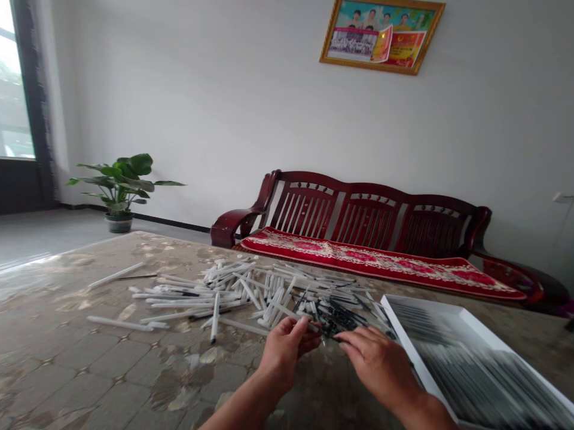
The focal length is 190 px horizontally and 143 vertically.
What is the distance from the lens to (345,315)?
46.7 centimetres

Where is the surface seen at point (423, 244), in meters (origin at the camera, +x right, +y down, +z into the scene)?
(1.085, 0.316, 1.385)

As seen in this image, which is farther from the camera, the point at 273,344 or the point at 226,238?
the point at 226,238

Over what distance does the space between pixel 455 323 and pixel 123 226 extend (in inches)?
87.17

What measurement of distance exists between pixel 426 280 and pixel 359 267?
1.227 ft

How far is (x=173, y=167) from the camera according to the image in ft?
5.63

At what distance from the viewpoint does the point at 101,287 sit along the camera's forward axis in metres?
0.50

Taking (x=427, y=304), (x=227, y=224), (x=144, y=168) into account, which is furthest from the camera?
(x=144, y=168)

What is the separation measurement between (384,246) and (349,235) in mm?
293

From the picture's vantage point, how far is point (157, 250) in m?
0.69

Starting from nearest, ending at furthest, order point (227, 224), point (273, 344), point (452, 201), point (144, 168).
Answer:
point (273, 344)
point (227, 224)
point (452, 201)
point (144, 168)

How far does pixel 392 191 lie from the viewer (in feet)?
4.66

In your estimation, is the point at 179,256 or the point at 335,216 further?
the point at 335,216

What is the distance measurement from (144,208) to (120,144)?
30.85 inches

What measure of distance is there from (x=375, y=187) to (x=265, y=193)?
87.8cm

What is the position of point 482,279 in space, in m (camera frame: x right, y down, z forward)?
(1.217, 0.540, 1.051)

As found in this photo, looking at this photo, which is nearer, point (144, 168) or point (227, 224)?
point (227, 224)

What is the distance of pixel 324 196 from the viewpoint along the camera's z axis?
4.763ft

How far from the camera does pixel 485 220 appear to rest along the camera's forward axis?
4.209 feet

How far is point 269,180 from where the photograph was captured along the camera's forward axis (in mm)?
1482

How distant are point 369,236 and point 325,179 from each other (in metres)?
0.69

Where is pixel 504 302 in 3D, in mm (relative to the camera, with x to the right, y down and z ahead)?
(1110, 594, 846)

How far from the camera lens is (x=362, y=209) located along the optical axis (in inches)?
55.97
